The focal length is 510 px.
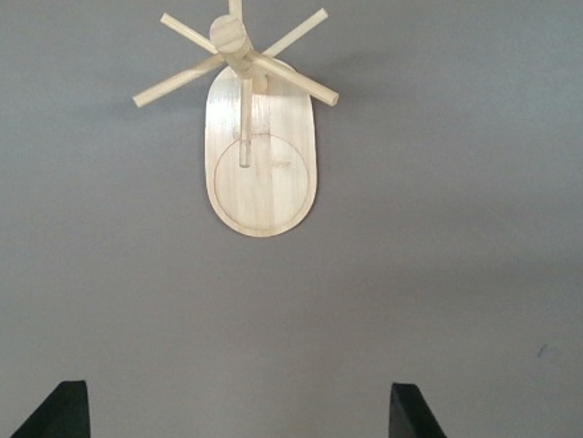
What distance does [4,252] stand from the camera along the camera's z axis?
65.5cm

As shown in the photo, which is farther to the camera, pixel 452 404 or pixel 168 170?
pixel 452 404

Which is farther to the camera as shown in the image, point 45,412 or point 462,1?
point 462,1

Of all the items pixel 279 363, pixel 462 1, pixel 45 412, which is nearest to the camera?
pixel 45 412

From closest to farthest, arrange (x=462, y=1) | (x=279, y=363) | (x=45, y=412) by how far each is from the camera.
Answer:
1. (x=45, y=412)
2. (x=462, y=1)
3. (x=279, y=363)

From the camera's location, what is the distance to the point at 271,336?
26.36 inches

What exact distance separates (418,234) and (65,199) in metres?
0.452

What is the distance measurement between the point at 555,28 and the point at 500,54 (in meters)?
0.071

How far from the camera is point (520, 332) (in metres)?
0.670

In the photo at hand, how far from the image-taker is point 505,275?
2.164ft

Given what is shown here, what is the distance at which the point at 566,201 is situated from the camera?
647 mm

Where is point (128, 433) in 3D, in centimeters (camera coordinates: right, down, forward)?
(-22.3, 29.3, 68.9)

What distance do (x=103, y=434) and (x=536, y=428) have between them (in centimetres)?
58.3

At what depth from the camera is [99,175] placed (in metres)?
0.642

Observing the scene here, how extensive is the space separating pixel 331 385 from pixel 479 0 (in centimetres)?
51.3

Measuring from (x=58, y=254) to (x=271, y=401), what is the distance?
0.341m

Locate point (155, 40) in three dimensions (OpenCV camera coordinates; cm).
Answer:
(-16.7, -21.8, 61.9)

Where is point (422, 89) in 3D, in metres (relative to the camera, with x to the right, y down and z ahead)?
(0.159, -0.157, 0.629)

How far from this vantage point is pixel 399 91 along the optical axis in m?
0.629

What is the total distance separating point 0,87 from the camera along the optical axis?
62.6 cm

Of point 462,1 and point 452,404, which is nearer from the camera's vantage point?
point 462,1

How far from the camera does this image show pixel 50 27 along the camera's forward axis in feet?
2.022

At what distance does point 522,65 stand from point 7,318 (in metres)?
0.733
